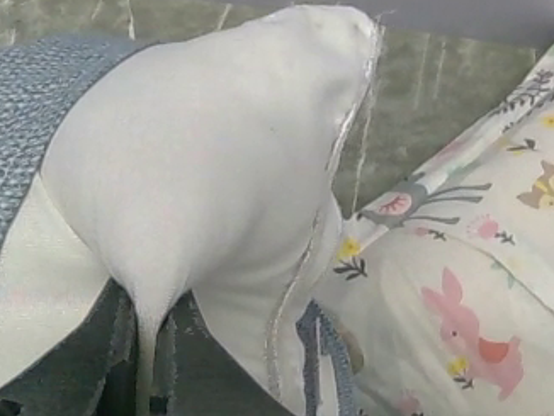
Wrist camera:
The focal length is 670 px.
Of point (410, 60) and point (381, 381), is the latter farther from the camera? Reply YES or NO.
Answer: NO.
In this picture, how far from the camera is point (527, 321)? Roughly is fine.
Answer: ~441 mm.
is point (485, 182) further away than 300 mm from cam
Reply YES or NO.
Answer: YES.
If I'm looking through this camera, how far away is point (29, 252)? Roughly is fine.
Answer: ~158 mm.
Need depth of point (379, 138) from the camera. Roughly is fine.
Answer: ~589 mm.
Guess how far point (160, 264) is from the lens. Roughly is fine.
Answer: ~130 mm.
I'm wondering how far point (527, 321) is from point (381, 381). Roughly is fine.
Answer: ~98 mm.
